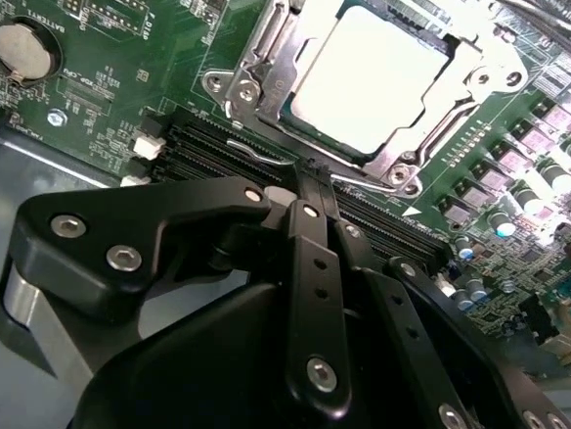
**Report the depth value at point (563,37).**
Approx. 5.1 inches.

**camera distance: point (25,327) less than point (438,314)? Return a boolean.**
True

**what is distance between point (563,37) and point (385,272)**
Approx. 3.9 inches.

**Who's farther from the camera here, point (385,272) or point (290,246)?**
Point (385,272).

